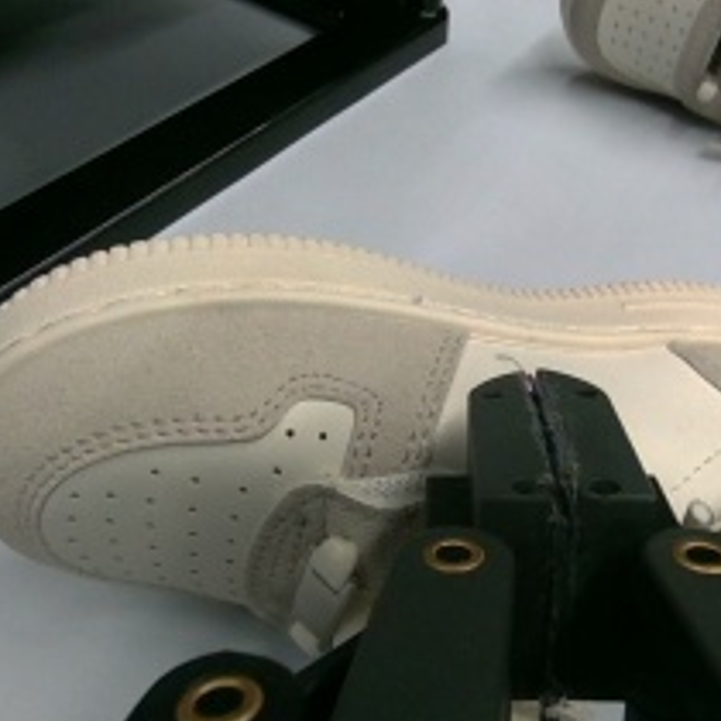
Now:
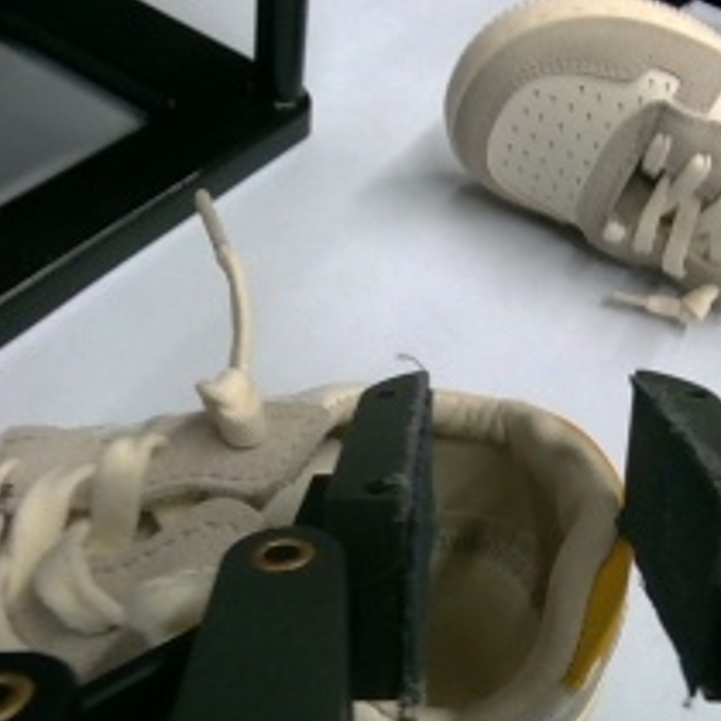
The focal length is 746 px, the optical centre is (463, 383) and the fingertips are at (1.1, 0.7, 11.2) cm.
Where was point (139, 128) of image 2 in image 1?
[312, 38]
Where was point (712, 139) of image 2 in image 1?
out of view
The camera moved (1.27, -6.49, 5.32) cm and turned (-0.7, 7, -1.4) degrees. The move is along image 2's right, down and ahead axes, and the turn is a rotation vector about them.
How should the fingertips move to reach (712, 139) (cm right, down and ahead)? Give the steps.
Match in image 1: out of view, so can't triangulate
Depth by eye: about 21.6 cm
Right of the camera = (x - centre x) * depth / focal length = (712 - 463) * 21.6 / 746 = 7.2 cm
Down from the camera = (y - centre y) * depth / focal length = (139 - 383) * 21.6 / 746 = -7.1 cm
Offset = (right, down, depth) - fingertips = (7.2, -7.1, 21.6) - (1.1, 0.7, 11.2) = (6.1, -7.8, 10.4) cm
Would the fingertips close on that exact spot? no
